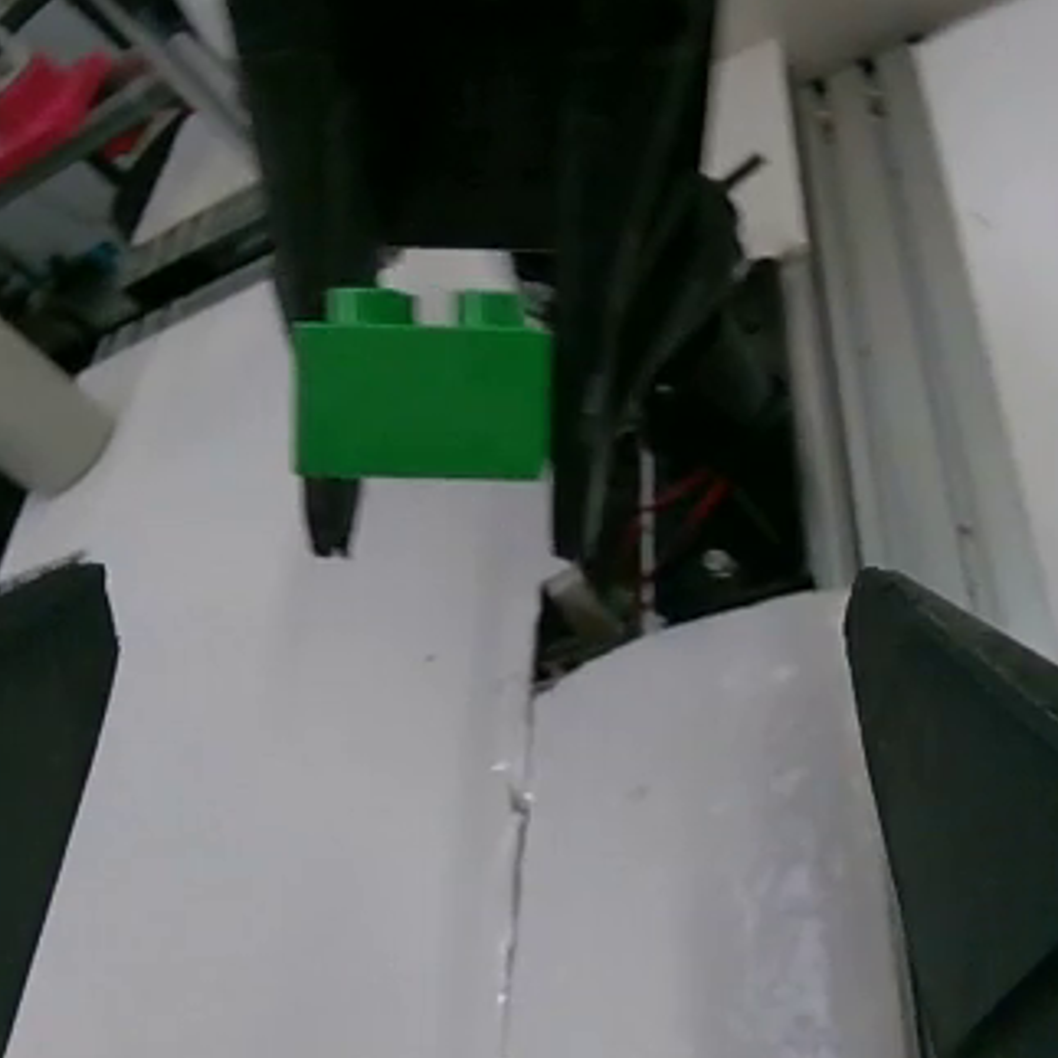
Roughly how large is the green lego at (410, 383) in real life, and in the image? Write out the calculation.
True size ≈ 3.2 cm
Opposite edges: (295, 382), (547, 386)
Size in the image = √((547 - 295)² + (386 - 382)²) = 252 px
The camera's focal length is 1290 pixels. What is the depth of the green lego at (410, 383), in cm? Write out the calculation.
Distance = focal length × true size / size in the image = 1290 × 3.2 / 252 = 16.4 cm
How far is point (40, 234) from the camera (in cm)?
278.1
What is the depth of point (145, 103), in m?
1.340
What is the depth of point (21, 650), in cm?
12.2
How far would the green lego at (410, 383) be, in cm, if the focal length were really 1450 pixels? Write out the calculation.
Distance = focal length × true size / size in the image = 1450 × 3.2 / 252 = 18.4 cm
